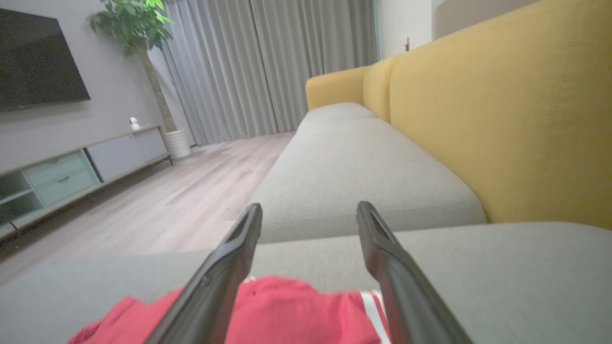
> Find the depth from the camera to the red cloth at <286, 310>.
16 cm
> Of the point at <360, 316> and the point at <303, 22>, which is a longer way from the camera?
the point at <303, 22>
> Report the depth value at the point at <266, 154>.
250 cm
